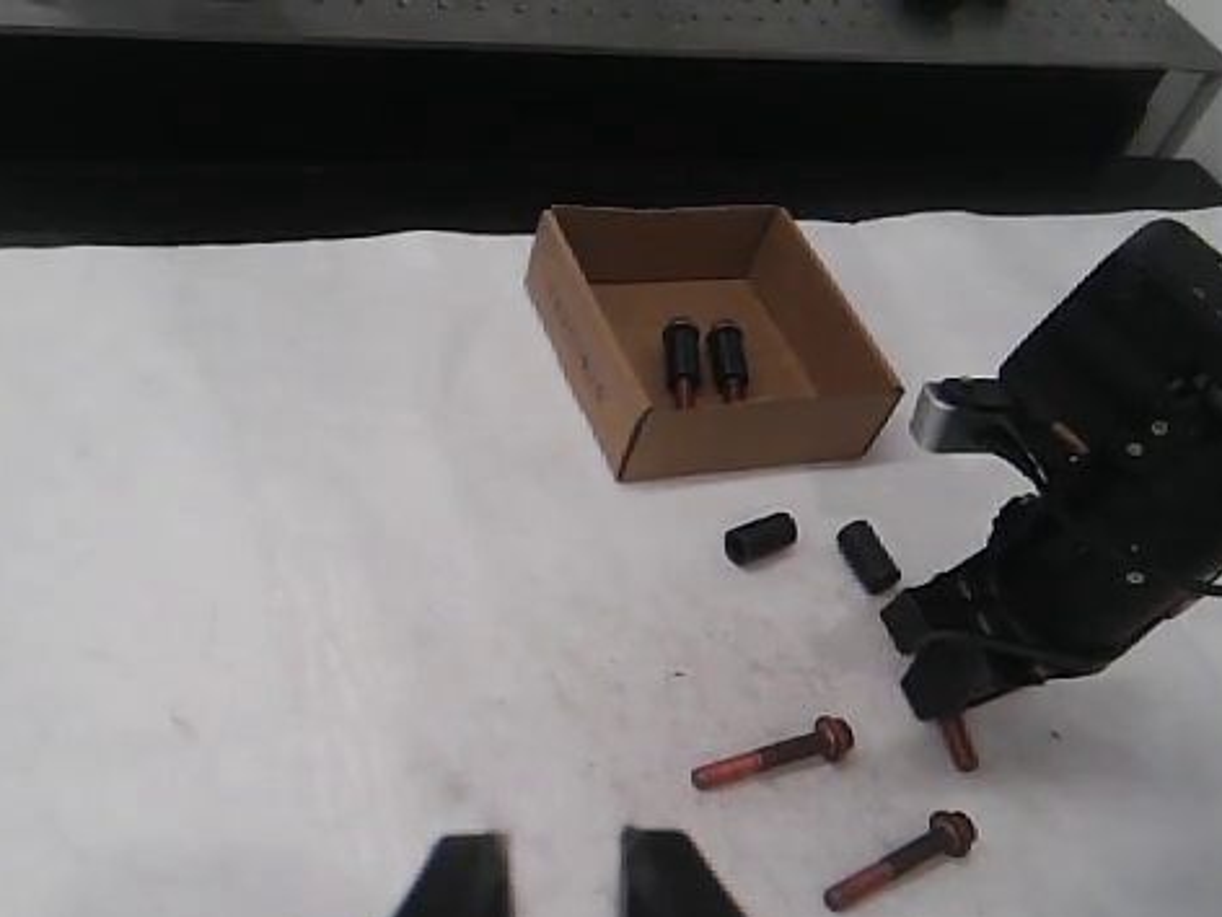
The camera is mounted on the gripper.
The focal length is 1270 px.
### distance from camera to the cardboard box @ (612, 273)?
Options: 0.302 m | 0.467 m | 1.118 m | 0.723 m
0.723 m

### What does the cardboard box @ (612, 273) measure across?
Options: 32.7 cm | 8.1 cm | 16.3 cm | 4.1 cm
16.3 cm

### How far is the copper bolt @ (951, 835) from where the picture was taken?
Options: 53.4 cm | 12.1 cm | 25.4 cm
53.4 cm

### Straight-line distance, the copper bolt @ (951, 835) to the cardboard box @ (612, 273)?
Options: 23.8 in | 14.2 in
14.2 in

